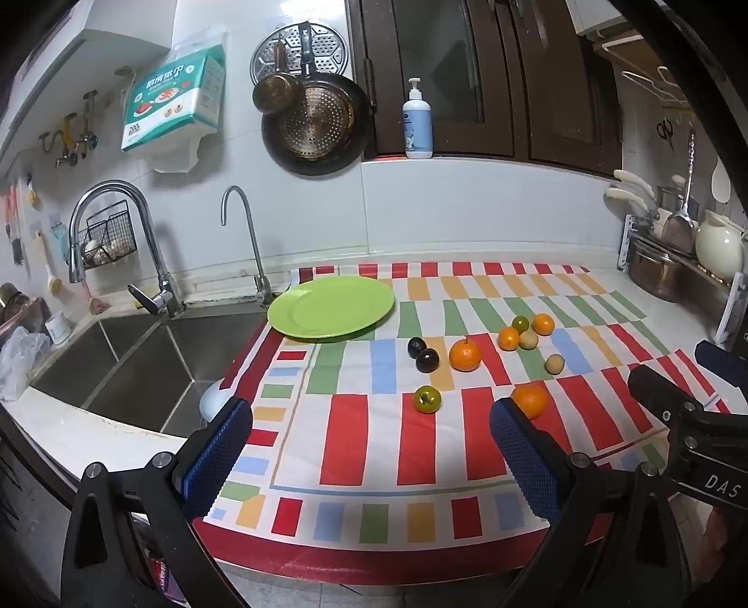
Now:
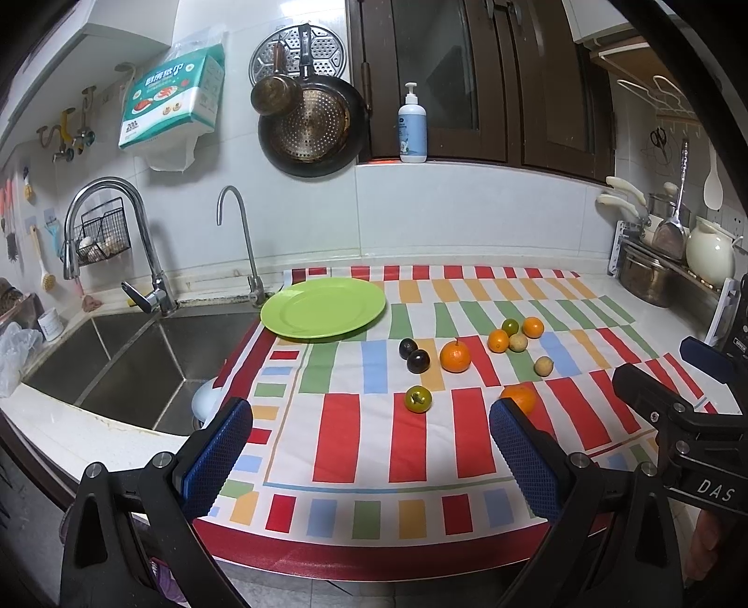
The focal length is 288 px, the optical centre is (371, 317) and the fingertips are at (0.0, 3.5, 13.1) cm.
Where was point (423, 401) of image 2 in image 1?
[432, 401]
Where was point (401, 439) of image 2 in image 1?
[409, 440]
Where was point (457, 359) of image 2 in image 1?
[467, 358]
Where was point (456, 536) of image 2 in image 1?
[464, 540]
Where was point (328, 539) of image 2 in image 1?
[335, 542]
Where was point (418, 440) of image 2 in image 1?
[427, 442]
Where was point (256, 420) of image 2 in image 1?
[261, 421]
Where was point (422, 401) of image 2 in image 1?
[431, 401]
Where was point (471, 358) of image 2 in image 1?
[481, 356]
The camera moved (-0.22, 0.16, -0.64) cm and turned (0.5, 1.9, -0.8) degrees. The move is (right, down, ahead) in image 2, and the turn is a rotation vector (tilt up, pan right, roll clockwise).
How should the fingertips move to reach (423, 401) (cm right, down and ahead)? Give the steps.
Same point in image 1: (432, 401)
Lens distortion: small
With the camera's turn undone = (432, 401) rotated by (-0.5, -1.9, 0.8) degrees = (421, 404)
Parallax in y = 404 − 401 = 3 px, too small to triangulate
Estimated depth ≈ 28.7 cm
Right of the camera ≈ 5.5 cm
Down from the camera ≈ 8.6 cm
Offset = (right, down, depth) − fingertips = (5.5, 8.6, 28.7) − (0.0, 3.5, 13.1) = (5.5, 5.1, 15.6) cm
Between the fingers? no
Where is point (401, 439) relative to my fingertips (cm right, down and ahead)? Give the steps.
Same point in image 1: (409, 440)
Lens distortion: small
With the camera's turn undone = (409, 440) rotated by (-0.5, -1.9, 0.8) degrees = (398, 443)
Parallax in y = 443 − 439 = 4 px, too small to triangulate
Estimated depth ≈ 26.7 cm
Right of the camera ≈ 3.0 cm
Down from the camera ≈ 12.1 cm
Offset = (right, down, depth) − fingertips = (3.0, 12.1, 26.7) − (0.0, 3.5, 13.1) = (3.0, 8.6, 13.6) cm
Between the fingers? no
